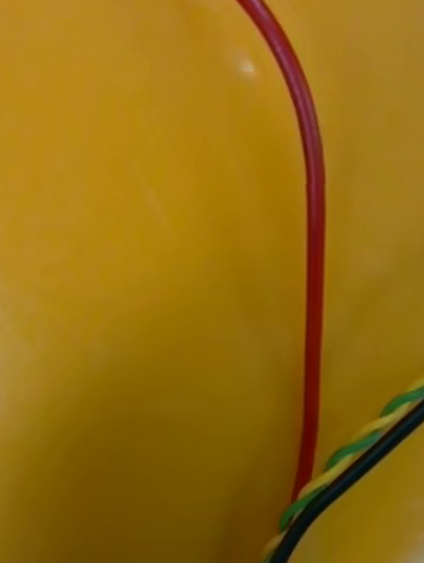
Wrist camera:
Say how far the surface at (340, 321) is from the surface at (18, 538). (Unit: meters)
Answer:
0.052 meters.
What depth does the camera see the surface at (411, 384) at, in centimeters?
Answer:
8.6 centimeters.
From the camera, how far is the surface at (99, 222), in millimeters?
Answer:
80 millimeters.
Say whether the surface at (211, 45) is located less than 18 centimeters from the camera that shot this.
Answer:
Yes.
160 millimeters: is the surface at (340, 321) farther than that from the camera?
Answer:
No.
